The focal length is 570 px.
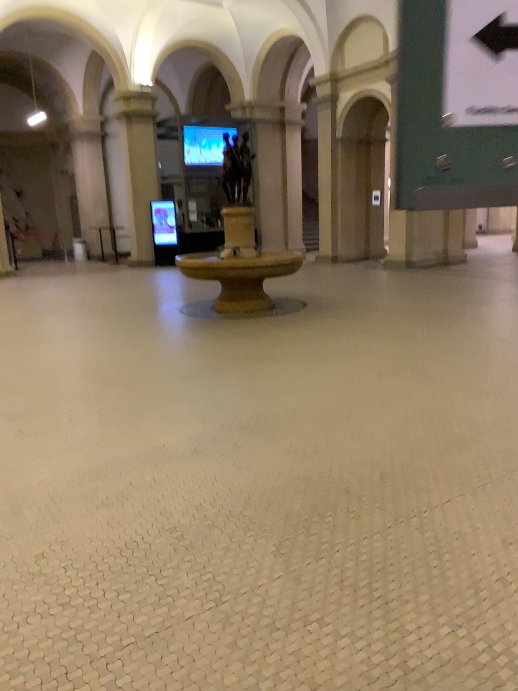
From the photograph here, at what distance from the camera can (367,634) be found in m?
1.95

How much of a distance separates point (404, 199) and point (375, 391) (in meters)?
3.97

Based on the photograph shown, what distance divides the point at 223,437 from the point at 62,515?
1199 millimetres

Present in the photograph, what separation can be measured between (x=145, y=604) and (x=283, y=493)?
0.99m

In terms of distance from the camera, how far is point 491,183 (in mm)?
615

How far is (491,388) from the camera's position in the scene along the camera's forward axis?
4453mm

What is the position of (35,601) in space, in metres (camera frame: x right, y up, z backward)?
(-0.84, -1.00, -2.17)

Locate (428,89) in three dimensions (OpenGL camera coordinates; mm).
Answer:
(181, 263, -608)

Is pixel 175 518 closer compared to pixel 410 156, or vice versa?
pixel 410 156

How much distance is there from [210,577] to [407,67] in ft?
6.87

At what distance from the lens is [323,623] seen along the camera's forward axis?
2.01 m

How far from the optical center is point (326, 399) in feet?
14.3

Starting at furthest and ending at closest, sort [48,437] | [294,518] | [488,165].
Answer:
[48,437] > [294,518] > [488,165]

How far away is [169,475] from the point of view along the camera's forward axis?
10.5 feet

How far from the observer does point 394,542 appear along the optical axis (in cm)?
247

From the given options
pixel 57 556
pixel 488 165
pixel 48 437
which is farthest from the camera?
pixel 48 437

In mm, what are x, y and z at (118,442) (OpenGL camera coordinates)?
(-888, -669, -3664)

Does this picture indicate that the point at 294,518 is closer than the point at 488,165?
No

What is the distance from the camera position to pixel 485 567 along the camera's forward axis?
2281mm

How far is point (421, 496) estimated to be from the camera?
112 inches

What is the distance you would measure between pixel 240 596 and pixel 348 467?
123 cm

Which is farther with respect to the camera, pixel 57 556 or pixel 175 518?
pixel 175 518

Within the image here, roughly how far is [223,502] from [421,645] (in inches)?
48.3
